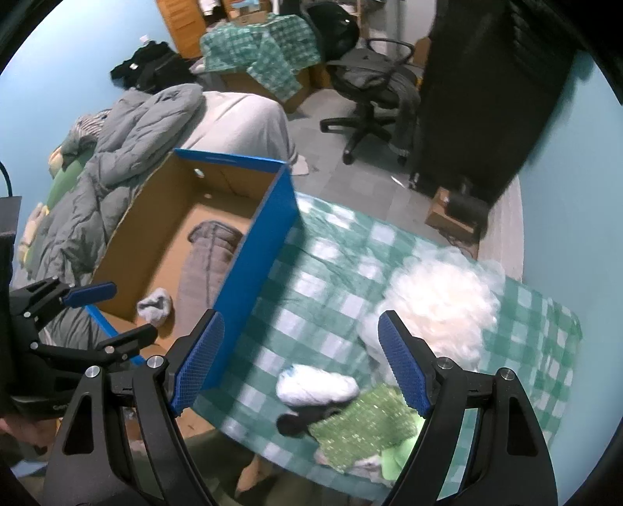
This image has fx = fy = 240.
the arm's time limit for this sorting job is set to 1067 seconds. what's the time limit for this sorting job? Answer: the time limit is 1067 seconds.
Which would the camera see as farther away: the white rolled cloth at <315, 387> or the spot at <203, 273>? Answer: spot at <203, 273>
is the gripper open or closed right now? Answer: the gripper in front is open.
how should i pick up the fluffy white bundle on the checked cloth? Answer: gently, with a loose grip
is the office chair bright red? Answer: no, it's black
